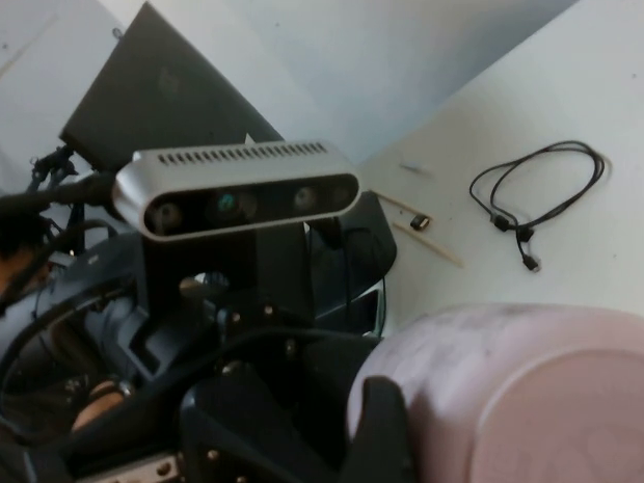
Input: The point at (631, 59): less than 400 millimetres from camera?
A) No
B) Yes
Output: A
Input: Checking: how far is the point at (466, 160) from my camera right now?
A) 446 millimetres
B) 931 millimetres
Output: B
Input: distance from camera to the point at (257, 160)?
A) 131 millimetres
B) 218 millimetres
Output: B
